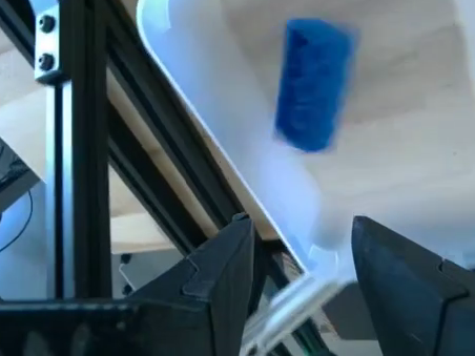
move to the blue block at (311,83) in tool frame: 1 cm to the right, then 4 cm up, then 9 cm forward
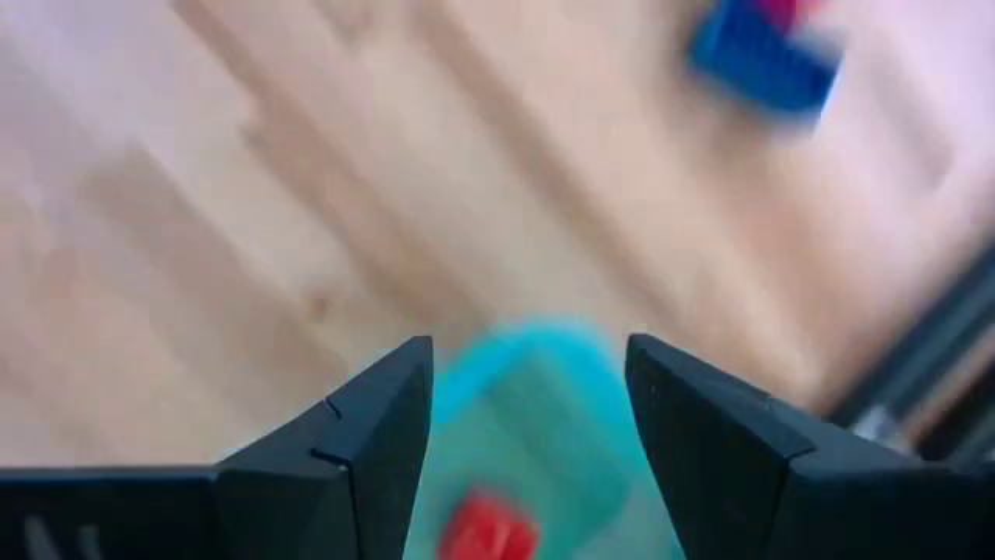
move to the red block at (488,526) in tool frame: 1 cm to the left, then 12 cm down, then 7 cm forward
